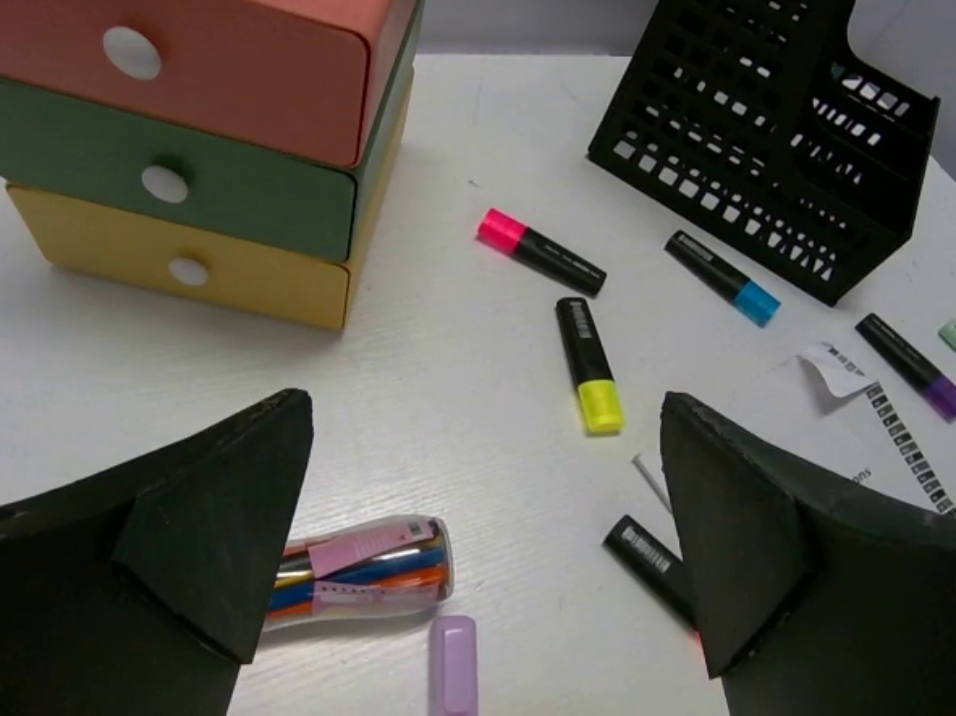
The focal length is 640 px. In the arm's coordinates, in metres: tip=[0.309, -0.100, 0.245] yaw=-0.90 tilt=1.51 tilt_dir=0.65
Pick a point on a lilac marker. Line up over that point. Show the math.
Lilac marker: pixel (455, 661)
Where the gripper would land: (384, 599)
Offset right in the picture ≈ 0.040 m
Offset up in the picture ≈ -0.023 m
Picture right, in the arm's axes = (cos(yaw), sin(yaw)) = (cos(-0.90), sin(-0.90)) = (0.622, -0.783)
Picture up, in the arm's axes = (-sin(yaw), cos(yaw)) = (0.783, 0.622)
Move = offset right · picture right + offset up · picture up = 0.040 · (0.622, -0.783) + (-0.023) · (0.783, 0.622) = (0.007, -0.046) m
Goal = tip + move = (0.309, -0.100) + (0.007, -0.046) = (0.316, -0.146) m
Length of the move = √(0.007² + (-0.046)²) = 0.047 m
Lined up to begin with (within 0.02 m)? 0.047 ≥ 0.02, so no
